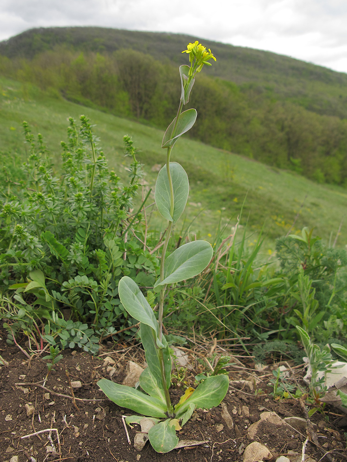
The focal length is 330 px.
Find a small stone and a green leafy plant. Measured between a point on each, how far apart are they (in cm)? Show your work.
Small stone: at (268, 420), depth ≈ 27.8 cm
Green leafy plant: at (167, 276), depth ≈ 25.1 cm
Offset in the image plane ≈ 15.2 cm
Depth offset = 27.8 - 25.1 = 2.7 cm
Total distance = √(offset in the image plane² + depth offset²) = √(15.2² + 2.7²) = 15.4 cm
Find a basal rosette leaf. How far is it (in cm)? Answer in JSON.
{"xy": [132, 398], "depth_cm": 26.0}
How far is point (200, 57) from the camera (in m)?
0.203
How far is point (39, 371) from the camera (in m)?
0.281
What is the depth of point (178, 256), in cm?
25.7
